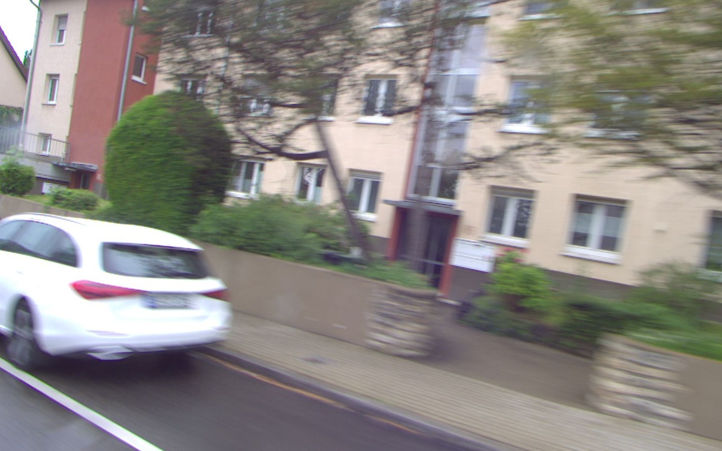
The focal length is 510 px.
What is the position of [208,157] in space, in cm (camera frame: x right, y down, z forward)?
(-281, -119, 968)

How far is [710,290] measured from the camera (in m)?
9.04

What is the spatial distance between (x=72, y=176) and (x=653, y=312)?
21.5 meters

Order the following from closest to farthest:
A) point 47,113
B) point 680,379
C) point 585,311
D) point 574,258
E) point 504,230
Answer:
1. point 680,379
2. point 585,311
3. point 574,258
4. point 504,230
5. point 47,113

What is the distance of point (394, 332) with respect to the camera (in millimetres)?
6771

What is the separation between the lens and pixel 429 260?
14.1m

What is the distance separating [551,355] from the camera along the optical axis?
8443 mm

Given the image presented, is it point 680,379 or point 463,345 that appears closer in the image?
point 680,379

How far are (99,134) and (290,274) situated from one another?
15.9 meters

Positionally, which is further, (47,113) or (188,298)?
(47,113)

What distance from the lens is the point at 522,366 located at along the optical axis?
7091 mm

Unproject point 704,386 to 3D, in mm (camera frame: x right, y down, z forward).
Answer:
(3332, 1498, 4615)

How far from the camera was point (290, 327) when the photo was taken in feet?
25.9

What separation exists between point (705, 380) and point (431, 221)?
32.6 feet

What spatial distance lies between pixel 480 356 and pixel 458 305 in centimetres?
337

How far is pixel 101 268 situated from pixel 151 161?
594cm

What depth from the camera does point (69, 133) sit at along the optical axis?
24.9 metres

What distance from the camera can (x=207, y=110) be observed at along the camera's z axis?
8.99 metres

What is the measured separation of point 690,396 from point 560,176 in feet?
26.6

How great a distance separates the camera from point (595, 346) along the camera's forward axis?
8.75m

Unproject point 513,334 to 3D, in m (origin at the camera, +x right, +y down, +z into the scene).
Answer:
(3.01, 2.07, 9.69)

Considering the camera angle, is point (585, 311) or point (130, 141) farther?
point (130, 141)

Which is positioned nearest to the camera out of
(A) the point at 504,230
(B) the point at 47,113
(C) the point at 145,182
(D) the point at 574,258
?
(C) the point at 145,182
